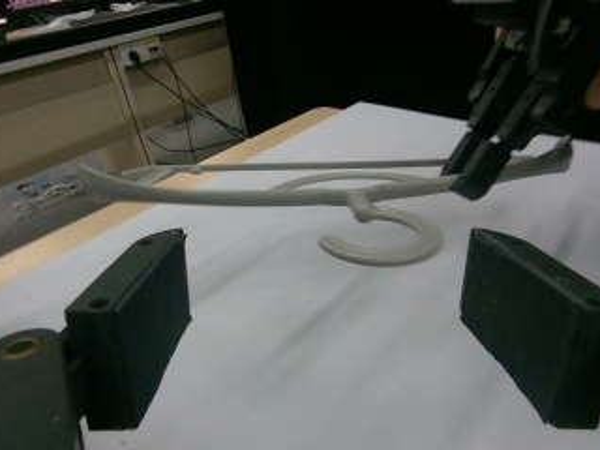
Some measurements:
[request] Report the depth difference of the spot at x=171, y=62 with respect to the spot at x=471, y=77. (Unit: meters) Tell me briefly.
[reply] It's 0.618 m deeper.
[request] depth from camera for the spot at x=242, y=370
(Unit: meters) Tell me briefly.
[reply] That's 0.285 m.
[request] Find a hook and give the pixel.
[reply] x=430, y=237
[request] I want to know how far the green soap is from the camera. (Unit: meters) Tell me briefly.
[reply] I can't tell, because I don't see any green soap.
